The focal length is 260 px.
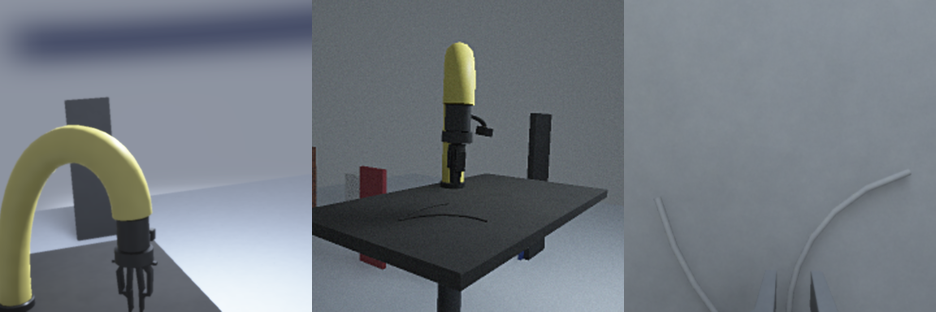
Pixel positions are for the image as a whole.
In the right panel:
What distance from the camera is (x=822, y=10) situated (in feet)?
0.614

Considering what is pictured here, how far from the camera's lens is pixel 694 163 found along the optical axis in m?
0.200

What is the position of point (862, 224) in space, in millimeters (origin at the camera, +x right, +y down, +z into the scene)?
(64, 53, 198)

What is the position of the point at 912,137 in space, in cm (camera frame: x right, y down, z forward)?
(9.8, -1.3, 19.1)

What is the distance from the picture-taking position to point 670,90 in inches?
7.74

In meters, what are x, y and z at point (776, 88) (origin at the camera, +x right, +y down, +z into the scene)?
(-0.003, -0.050, 0.193)

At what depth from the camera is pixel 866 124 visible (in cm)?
19.2

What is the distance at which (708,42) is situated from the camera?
19.2 centimetres

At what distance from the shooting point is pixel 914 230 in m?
0.197

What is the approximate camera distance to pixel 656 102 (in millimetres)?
198

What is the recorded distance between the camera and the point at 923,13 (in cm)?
18.4

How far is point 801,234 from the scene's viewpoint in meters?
0.201

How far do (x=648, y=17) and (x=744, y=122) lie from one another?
10.2cm
